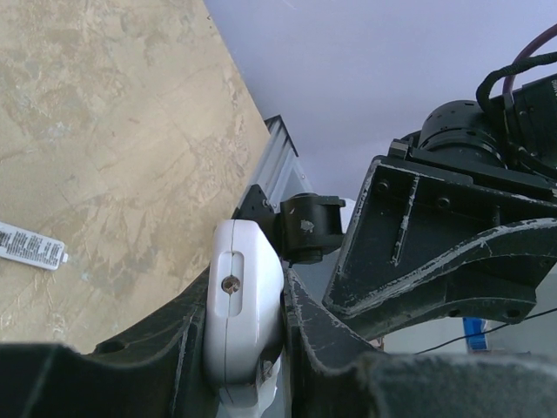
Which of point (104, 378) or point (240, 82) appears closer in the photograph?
point (104, 378)

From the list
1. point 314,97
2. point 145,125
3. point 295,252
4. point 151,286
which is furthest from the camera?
point 314,97

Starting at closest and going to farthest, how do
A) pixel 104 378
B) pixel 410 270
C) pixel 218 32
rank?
pixel 104 378 → pixel 410 270 → pixel 218 32

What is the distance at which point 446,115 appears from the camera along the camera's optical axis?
0.857 ft

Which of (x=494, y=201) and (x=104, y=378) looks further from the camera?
(x=494, y=201)

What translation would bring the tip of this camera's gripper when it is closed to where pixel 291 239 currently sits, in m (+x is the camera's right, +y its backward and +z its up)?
(0.027, -0.322, -0.012)

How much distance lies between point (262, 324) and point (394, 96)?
2.166 feet

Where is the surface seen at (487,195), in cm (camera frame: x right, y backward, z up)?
(9.7, -17.3, 0.6)

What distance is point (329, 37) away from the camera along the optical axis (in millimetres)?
628

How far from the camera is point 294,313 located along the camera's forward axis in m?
0.10

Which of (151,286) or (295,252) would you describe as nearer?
(151,286)

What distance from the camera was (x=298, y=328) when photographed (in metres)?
0.09

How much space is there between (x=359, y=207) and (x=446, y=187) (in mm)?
41

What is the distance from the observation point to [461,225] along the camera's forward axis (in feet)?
0.59

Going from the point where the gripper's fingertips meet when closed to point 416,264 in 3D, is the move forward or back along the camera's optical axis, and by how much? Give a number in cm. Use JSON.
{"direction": "forward", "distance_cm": 2.0}

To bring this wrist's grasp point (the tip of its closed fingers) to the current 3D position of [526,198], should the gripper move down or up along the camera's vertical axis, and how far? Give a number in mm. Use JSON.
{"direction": "up", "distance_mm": 30}

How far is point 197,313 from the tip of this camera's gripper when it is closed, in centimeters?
5.4

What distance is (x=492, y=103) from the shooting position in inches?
9.88

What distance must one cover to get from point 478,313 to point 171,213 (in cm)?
32.8

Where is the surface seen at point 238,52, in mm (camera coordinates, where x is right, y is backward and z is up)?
(-72, -674, 282)

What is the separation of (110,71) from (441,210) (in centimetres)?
35.5

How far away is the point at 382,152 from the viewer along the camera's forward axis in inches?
29.67

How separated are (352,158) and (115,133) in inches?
20.19

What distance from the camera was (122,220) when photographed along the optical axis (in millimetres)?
366

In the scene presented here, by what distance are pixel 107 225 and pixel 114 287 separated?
5.9cm

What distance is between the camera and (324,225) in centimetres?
47.6

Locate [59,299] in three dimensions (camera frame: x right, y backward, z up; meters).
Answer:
(-0.176, -0.295, -0.072)
